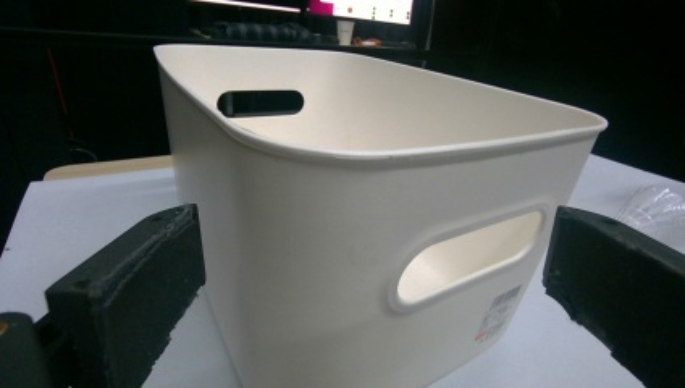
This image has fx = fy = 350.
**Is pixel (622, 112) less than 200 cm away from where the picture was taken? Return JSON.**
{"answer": true}

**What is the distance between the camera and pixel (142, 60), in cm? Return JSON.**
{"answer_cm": 107.7}

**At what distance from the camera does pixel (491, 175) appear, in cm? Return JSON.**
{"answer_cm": 11.8}

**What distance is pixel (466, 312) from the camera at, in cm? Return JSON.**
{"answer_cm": 16.2}

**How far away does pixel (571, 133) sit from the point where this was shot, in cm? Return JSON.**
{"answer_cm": 13.1}

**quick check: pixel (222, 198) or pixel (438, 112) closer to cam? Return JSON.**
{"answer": "pixel (222, 198)"}

